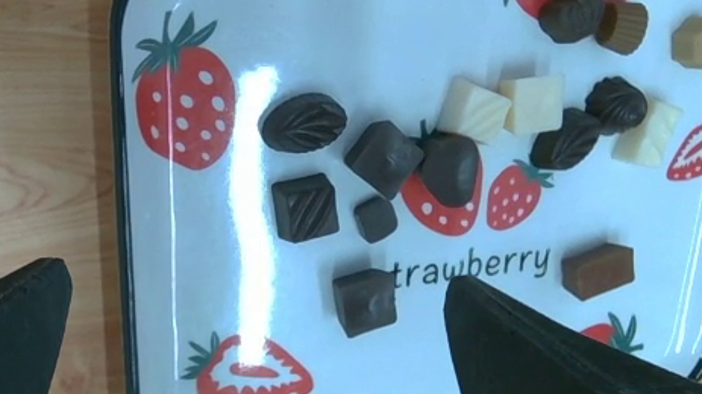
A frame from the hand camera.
| the chocolate at <305, 121> width, estimated | 2.4 centimeters |
| the chocolate at <305, 121> actual length | 3.7 centimeters |
| the strawberry-printed white tray z-depth | 27.1 centimeters |
